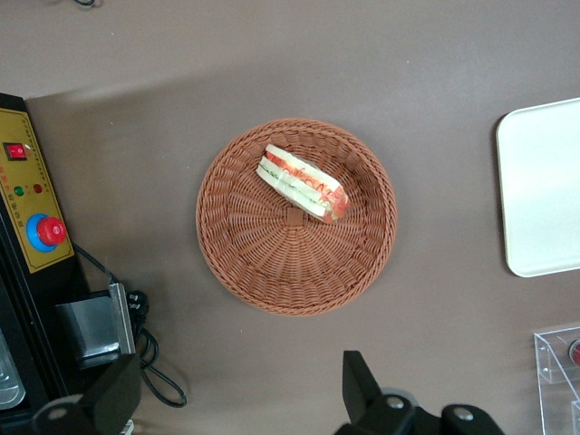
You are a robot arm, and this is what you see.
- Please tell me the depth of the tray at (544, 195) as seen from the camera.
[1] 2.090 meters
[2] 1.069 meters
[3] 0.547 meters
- 3
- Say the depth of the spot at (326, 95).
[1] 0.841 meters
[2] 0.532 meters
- 2
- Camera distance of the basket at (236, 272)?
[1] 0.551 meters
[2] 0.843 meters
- 1
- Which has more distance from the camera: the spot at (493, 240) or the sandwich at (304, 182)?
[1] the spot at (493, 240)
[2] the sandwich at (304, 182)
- 1
